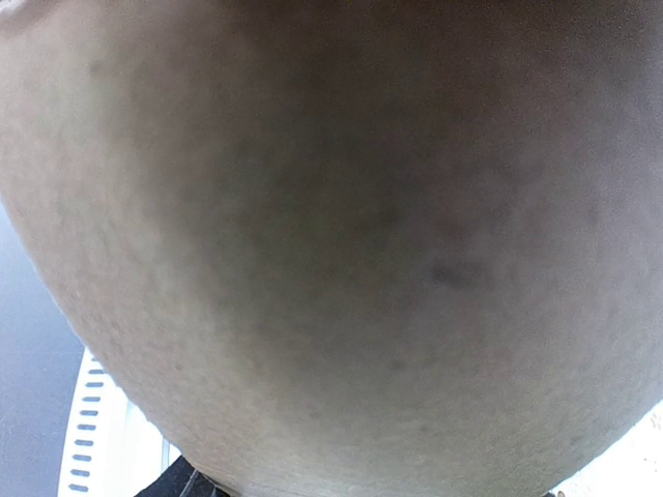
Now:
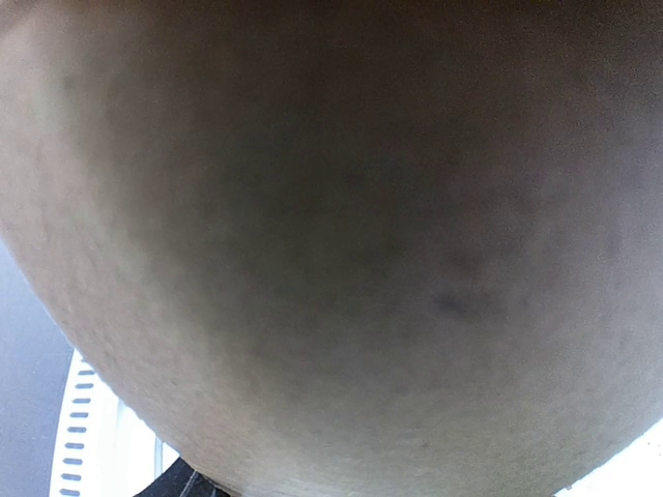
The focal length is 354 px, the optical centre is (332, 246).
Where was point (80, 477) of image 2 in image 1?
[88, 473]
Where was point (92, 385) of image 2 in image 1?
[102, 384]
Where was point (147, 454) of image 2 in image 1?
[154, 455]
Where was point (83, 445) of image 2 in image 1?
[92, 442]
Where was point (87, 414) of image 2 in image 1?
[97, 412]
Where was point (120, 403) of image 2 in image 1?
[128, 401]
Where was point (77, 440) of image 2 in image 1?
[86, 437]
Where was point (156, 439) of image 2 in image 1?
[163, 439]
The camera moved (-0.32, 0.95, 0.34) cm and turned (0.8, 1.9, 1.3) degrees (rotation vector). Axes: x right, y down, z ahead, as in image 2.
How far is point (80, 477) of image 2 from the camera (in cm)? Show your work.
Same point in image 1: (88, 473)
Lens distortion: too large to triangulate
Depth by eye ≈ 14.6 cm
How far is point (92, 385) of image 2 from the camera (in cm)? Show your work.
Same point in image 1: (102, 384)
Lens distortion: too large to triangulate
Depth by eye ≈ 19.3 cm
